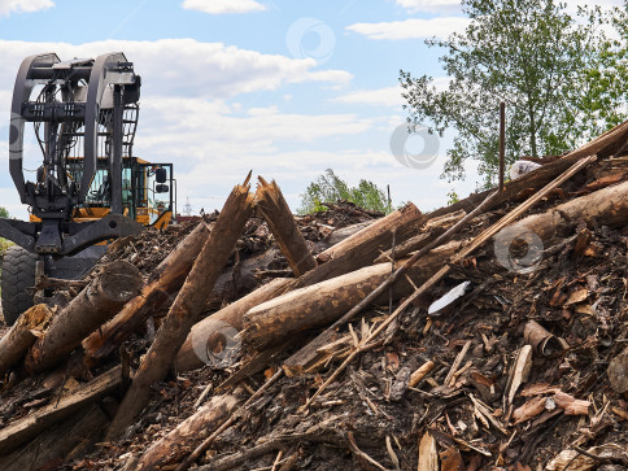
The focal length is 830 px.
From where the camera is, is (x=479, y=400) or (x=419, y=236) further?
(x=419, y=236)

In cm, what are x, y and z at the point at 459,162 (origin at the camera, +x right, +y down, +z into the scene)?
(435, -216, 2509)

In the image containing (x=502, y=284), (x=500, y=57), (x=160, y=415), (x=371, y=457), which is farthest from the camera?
(x=500, y=57)

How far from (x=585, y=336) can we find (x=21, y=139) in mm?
11517

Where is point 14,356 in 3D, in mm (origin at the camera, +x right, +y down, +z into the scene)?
(-2413, 974, 6624)

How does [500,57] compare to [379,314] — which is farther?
[500,57]

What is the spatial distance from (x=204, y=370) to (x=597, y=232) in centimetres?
263

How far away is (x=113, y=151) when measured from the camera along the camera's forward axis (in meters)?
13.8

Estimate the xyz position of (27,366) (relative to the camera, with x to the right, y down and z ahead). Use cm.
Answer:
(-229, 105, 658)

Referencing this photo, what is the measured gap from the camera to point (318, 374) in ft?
14.8

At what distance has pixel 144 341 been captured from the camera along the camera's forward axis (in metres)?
6.19

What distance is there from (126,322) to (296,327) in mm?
1831

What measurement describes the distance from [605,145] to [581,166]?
34 centimetres

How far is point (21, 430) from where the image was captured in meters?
5.82

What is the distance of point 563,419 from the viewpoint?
355 cm

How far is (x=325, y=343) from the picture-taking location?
15.5 ft

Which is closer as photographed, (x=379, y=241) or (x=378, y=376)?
(x=378, y=376)

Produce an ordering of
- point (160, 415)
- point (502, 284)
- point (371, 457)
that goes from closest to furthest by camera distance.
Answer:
point (371, 457)
point (502, 284)
point (160, 415)

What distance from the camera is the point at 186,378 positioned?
18.2 feet

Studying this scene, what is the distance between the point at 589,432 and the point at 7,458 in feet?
13.9

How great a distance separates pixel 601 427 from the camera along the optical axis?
3383 millimetres

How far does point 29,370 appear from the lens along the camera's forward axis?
260 inches

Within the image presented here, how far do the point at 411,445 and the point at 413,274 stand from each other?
4.30ft
